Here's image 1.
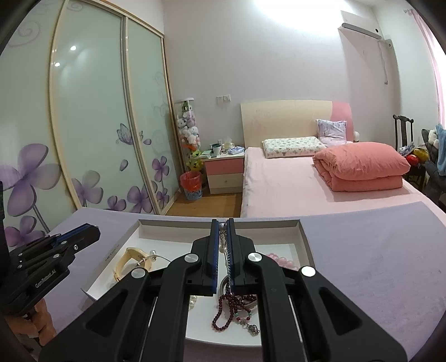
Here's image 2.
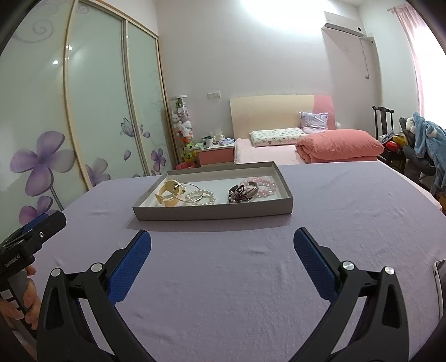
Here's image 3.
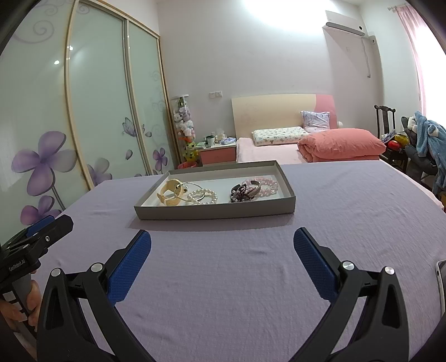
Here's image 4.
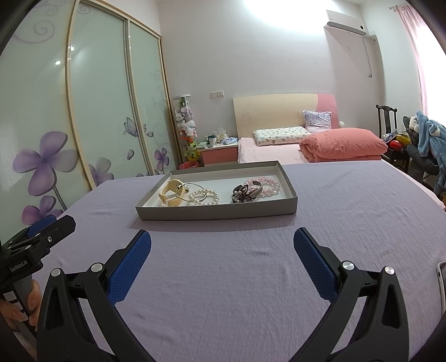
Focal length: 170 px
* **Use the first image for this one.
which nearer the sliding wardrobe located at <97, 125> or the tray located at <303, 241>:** the tray
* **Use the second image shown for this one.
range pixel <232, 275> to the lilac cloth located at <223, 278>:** 0.013 meters
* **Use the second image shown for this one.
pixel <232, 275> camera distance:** 0.202 meters
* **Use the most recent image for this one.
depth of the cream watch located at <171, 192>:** 0.460 meters
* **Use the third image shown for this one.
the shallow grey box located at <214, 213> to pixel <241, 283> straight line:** 0.151 meters
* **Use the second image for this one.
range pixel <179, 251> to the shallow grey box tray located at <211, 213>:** 0.095 meters
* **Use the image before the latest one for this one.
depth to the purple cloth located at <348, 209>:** 0.270 meters
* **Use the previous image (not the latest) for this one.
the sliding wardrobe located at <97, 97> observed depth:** 0.973 meters
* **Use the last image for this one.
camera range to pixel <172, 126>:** 2.319 meters
